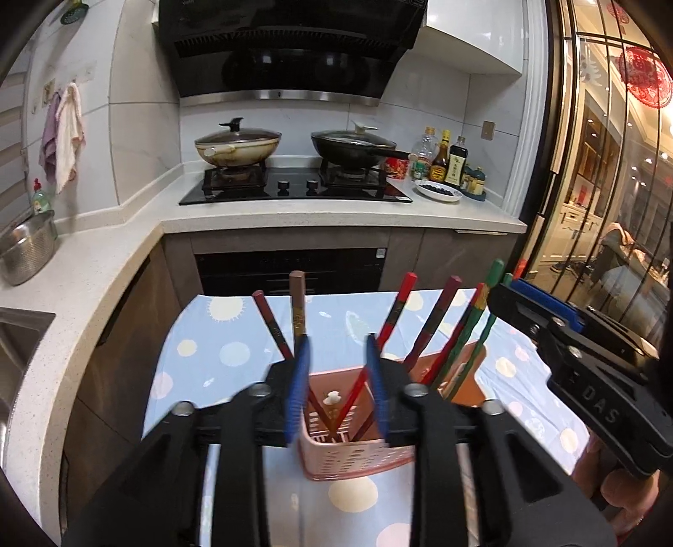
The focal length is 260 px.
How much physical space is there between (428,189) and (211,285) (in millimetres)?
827

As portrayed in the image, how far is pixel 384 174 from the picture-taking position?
0.907 metres

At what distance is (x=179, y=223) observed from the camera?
602 millimetres

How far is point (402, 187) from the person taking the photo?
100.8 cm

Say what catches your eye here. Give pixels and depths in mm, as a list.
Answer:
- pink perforated plastic utensil basket (357, 458): 176 mm

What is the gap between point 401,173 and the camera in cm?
110.9

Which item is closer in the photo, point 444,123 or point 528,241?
point 528,241

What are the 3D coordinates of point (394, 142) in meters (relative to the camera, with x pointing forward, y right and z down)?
(1.171, 0.291, -0.663)

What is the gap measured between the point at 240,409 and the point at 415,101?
1412 mm

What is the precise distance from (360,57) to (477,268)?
996mm

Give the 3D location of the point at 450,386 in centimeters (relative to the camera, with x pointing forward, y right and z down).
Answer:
(24.2, 12.2, 12.2)

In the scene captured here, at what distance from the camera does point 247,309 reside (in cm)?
41.9

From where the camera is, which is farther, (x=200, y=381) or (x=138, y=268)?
(x=138, y=268)

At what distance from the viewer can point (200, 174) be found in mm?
975

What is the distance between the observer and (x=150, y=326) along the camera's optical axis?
0.527 m

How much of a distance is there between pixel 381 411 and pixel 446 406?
0.068 ft

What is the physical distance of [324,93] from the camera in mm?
924

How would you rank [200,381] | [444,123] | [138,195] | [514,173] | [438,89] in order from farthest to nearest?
1. [444,123]
2. [438,89]
3. [514,173]
4. [138,195]
5. [200,381]
